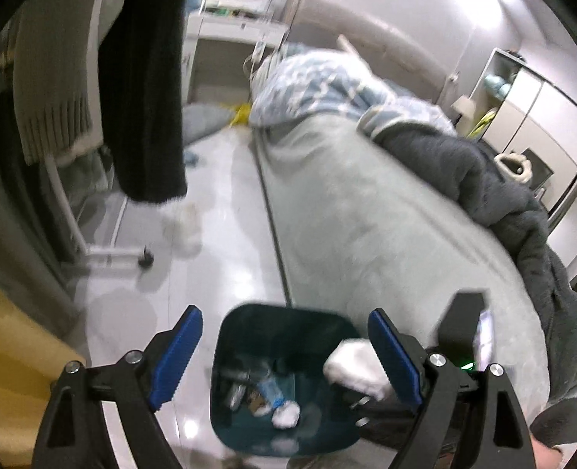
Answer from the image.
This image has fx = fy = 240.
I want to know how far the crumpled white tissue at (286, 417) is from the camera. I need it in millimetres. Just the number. 410
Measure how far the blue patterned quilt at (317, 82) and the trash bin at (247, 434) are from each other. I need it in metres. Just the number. 0.977
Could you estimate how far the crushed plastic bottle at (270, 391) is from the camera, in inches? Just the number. 18.0
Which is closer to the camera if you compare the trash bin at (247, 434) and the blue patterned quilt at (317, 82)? trash bin
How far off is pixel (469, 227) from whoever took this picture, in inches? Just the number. 15.7
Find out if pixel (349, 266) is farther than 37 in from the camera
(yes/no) No.
